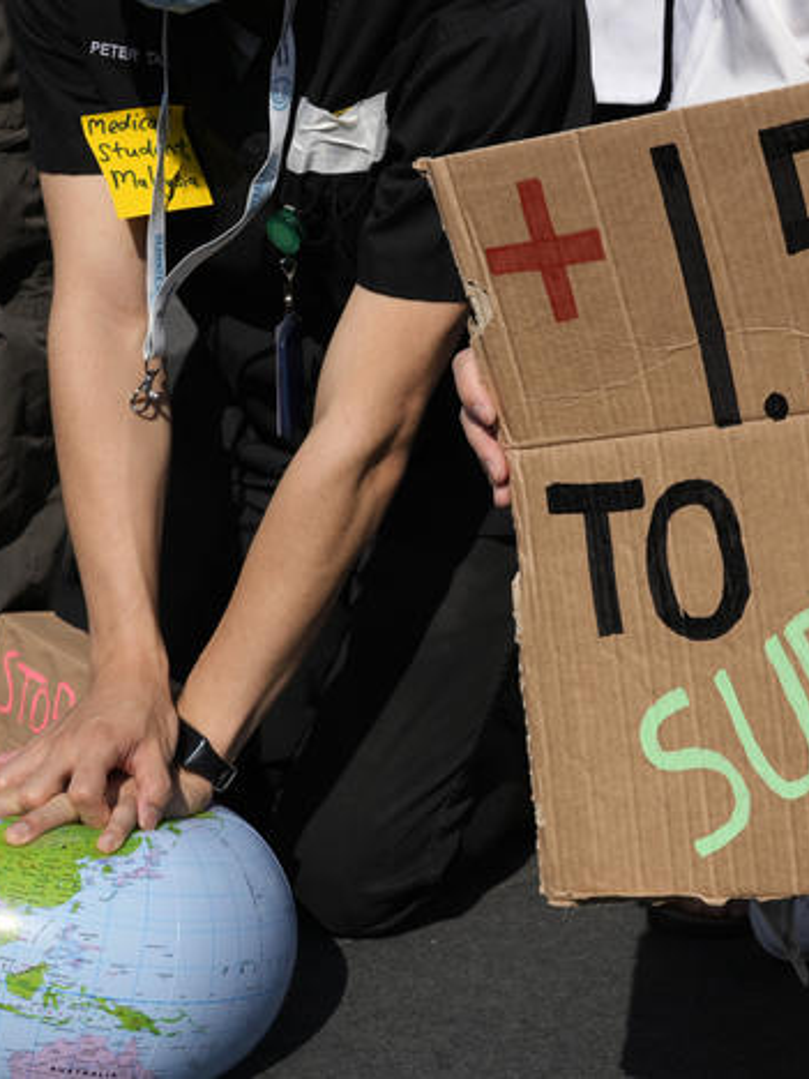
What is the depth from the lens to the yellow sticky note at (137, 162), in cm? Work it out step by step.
Edge pixels: (135, 107), (171, 213)
Actual size across the line of sight ≈ 13.5 cm
Size in the image = √((171 − 135)² + (213 − 107)²) = 112 px
Focal length ≈ 1690 px
Depth = focal length × actual size / size in the image = 1690 × 13.5 / 112 = 203.7 cm
